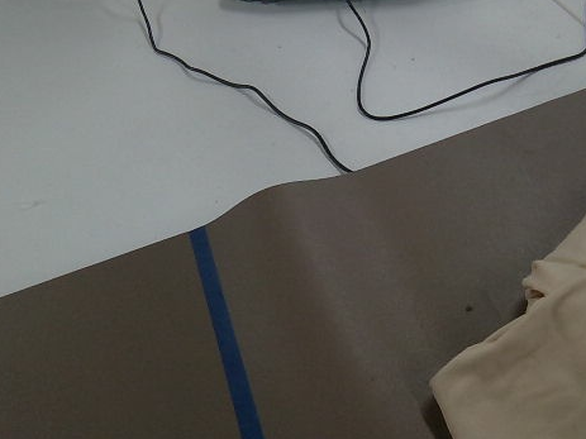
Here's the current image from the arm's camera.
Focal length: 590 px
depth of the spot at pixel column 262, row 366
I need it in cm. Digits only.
29.0
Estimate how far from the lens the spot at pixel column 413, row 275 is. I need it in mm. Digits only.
308
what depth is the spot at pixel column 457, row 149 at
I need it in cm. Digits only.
35.9
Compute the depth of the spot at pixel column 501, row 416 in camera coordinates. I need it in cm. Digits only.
24.7
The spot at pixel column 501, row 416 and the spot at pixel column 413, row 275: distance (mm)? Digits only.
88
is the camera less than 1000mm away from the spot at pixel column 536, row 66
Yes
